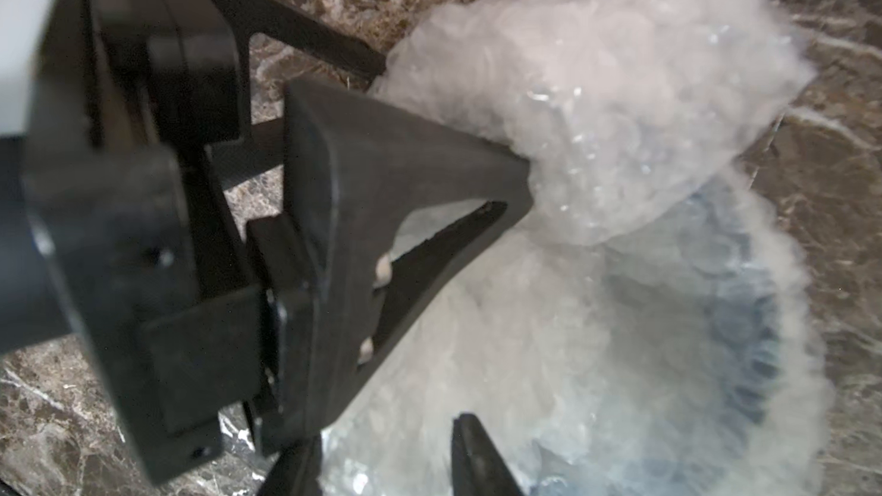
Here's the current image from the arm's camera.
Expressed in the hand's own frame, the displacement to the bubble wrap near column 590, row 115 is 0.044 meters to the right, 0.066 meters up and 0.026 meters forward.
